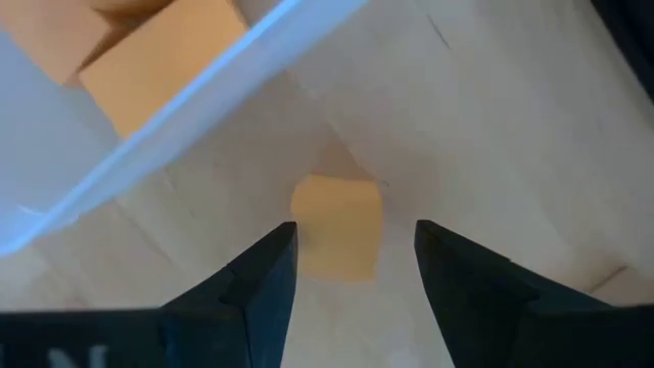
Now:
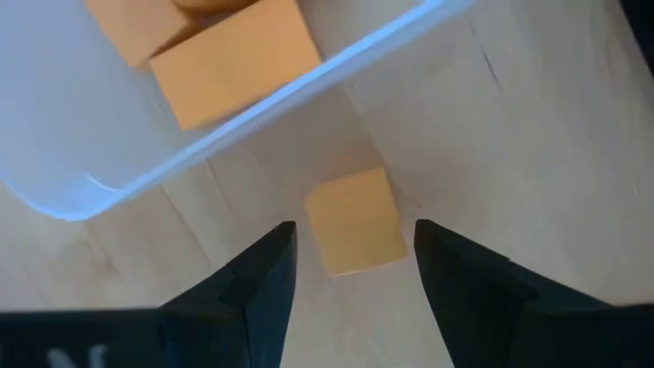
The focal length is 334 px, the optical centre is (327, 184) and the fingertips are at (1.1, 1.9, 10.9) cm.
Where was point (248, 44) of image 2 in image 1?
[179, 39]
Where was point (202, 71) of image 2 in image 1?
[136, 75]
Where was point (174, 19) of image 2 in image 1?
[96, 25]
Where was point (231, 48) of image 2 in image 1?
[162, 46]
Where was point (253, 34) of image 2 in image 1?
[183, 28]
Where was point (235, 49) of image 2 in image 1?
[167, 47]
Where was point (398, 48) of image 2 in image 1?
[341, 26]
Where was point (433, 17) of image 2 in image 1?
out of view
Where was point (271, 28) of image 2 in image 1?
[199, 19]
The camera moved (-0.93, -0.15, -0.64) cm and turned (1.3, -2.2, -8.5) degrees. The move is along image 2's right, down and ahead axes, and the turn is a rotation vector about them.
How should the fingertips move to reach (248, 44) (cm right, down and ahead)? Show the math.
Match in image 1: (179, 39)
Lens distortion: small
With the camera's turn undone = (179, 39) rotated by (-1.3, 2.2, 8.5) degrees = (217, 31)
Parallax in x = 217 - 248 = -31 px
Pixels from centre = 217 - 327 = -110 px
Depth = (focal length * move right - pixels from centre * move ahead) / parallax = (334 * (-0.93) - (-110) * (-0.64)) / (-31) = (-310.62 - 70.4) / (-31) = -381.02 / (-31) = 12.3 cm
Right of the camera = (x - centre x) * depth / focal length = (248 - 327) * 12.3 / 334 = -2.9 cm
Down from the camera = (y - centre y) * depth / focal length = (44 - 184) * 12.3 / 334 = -5.2 cm
Offset = (right, down, depth) - fingertips = (-2.9, -5.2, 12.3) - (1.1, 1.9, 10.9) = (-4.0, -7.1, 1.4) cm
Between the fingers? no
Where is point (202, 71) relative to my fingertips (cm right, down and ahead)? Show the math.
Match in image 1: (136, 75)
Lens distortion: small
With the camera's turn undone = (136, 75) rotated by (-1.3, 2.2, 8.5) degrees = (171, 60)
Parallax in x = 171 - 202 = -31 px
Pixels from centre = 171 - 327 = -156 px
Depth = (focal length * move right - pixels from centre * move ahead) / parallax = (334 * (-0.93) - (-156) * (-0.64)) / (-31) = (-310.62 - 99.84) / (-31) = -410.46 / (-31) = 13.2 cm
Right of the camera = (x - centre x) * depth / focal length = (202 - 327) * 13.2 / 334 = -4.9 cm
Down from the camera = (y - centre y) * depth / focal length = (71 - 184) * 13.2 / 334 = -4.5 cm
Offset = (right, down, depth) - fingertips = (-4.9, -4.5, 13.2) - (1.1, 1.9, 10.9) = (-6.0, -6.4, 2.3) cm
Between the fingers? no
